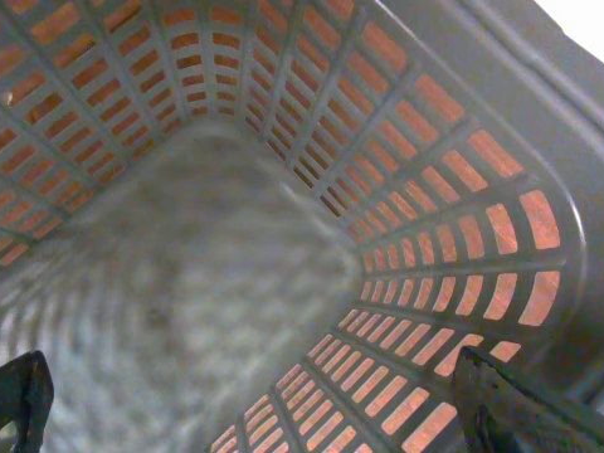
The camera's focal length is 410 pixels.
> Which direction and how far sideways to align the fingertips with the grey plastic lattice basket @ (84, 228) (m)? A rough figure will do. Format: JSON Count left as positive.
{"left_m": 0.16}
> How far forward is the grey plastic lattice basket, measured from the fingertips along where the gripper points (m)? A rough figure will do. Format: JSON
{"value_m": 0.27}
